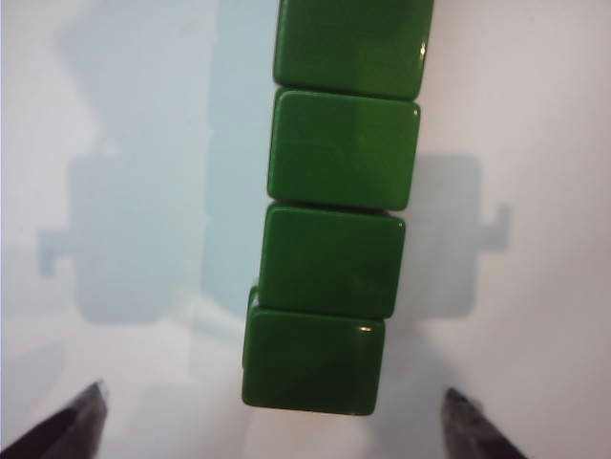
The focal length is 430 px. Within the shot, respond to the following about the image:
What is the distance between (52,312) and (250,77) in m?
0.125

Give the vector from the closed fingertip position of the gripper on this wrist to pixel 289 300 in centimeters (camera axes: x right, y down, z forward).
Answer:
(0.2, -1.6, 4.2)

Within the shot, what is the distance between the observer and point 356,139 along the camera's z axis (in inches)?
5.09

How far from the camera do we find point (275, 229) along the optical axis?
0.437 ft

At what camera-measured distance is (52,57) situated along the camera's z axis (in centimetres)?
16.5

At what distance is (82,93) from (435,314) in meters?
0.167

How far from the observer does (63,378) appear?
18.4cm

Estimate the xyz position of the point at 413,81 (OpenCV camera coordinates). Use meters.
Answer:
(0.029, -0.044, 0.128)

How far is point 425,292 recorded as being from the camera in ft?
0.602

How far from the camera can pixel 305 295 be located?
0.136 m

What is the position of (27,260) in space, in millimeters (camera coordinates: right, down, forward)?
(-116, 12, 176)

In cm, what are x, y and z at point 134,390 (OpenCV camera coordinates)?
(-7.7, 6.8, 18.6)

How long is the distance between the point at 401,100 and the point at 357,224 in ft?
0.127

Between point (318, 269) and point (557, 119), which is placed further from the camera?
point (557, 119)

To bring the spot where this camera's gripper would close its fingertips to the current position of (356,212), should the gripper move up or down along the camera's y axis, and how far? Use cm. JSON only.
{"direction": "up", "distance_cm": 4.3}

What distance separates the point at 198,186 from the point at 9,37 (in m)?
0.089

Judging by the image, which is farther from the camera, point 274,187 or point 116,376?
point 116,376

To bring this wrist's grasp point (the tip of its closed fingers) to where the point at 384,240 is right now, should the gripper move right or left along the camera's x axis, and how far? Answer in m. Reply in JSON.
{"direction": "right", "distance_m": 0.031}

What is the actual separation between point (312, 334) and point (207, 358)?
0.068 meters

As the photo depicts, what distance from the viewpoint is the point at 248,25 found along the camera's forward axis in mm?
166

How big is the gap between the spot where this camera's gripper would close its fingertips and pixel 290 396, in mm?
49

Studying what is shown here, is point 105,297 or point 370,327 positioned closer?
point 370,327

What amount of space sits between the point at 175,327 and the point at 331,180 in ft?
0.325

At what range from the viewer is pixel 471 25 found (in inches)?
6.64

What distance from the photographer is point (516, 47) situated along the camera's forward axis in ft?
0.559
